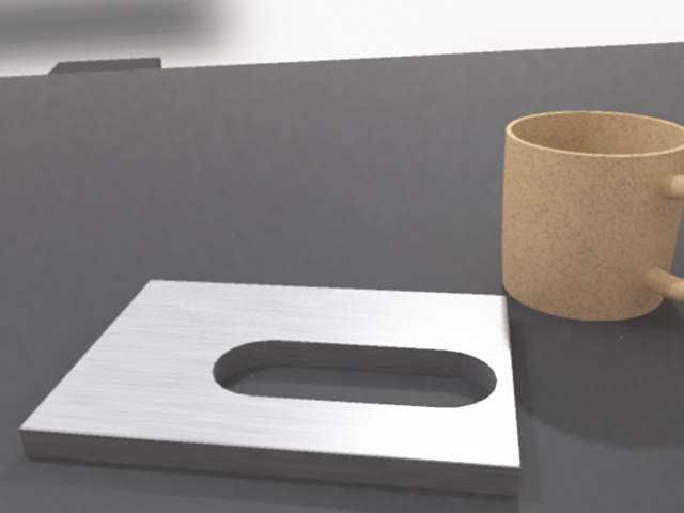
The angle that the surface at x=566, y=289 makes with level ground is 86 deg.
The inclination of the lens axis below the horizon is 23 deg.
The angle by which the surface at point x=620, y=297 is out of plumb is 4 deg.
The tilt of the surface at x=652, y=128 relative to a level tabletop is 90 deg.
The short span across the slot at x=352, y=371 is 4.1 cm.
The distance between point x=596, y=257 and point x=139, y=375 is 19.2 cm.
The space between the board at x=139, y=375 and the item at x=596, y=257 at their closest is 1.6 cm.
